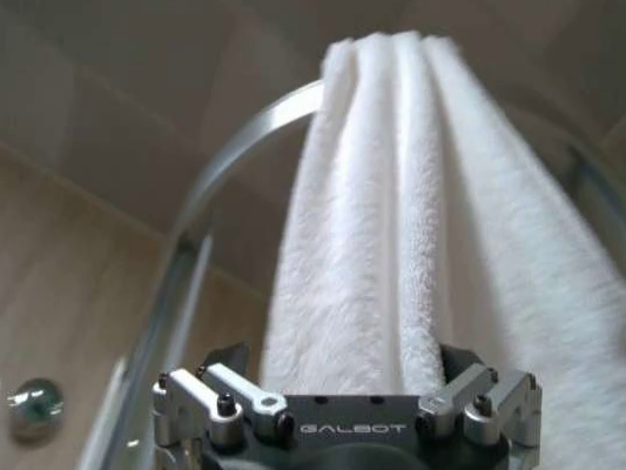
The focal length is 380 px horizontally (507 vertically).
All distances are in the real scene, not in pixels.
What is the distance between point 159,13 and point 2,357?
2.071ft

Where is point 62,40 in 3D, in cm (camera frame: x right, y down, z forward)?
(-57.3, -33.5, 87.7)

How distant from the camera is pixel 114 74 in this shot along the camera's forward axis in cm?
91.3

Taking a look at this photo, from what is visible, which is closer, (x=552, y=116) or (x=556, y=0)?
(x=552, y=116)

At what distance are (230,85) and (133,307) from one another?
1.604 ft

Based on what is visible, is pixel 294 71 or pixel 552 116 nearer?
pixel 552 116

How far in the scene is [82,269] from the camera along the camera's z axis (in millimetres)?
975

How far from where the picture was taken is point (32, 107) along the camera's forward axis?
0.958 metres

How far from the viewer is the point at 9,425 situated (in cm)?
74.3

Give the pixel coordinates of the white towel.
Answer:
(386,174)

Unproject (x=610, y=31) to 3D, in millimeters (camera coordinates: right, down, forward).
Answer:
(678, -349, 846)

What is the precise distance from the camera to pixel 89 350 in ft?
2.918

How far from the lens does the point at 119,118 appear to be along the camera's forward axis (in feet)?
3.170

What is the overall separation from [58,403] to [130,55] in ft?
1.928

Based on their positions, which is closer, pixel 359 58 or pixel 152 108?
pixel 359 58

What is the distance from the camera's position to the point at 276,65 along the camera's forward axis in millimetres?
895

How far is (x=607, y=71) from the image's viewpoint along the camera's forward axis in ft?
2.915

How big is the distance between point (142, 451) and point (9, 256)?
2.333ft
